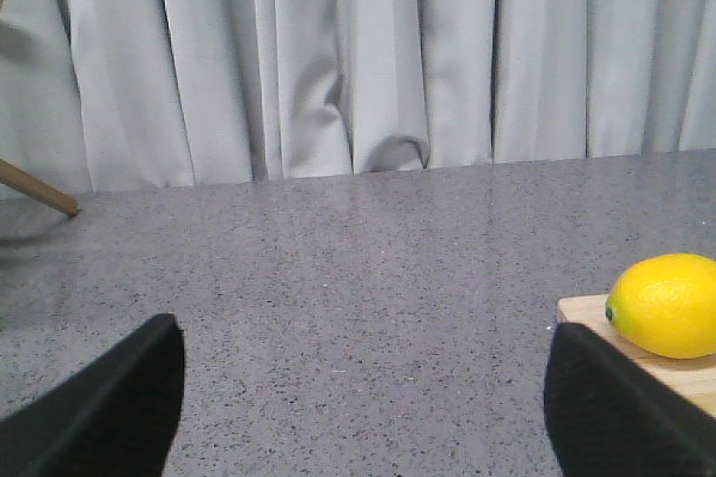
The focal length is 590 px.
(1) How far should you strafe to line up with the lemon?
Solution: right: 18.7 centimetres
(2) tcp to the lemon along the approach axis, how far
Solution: approx. 20.9 centimetres
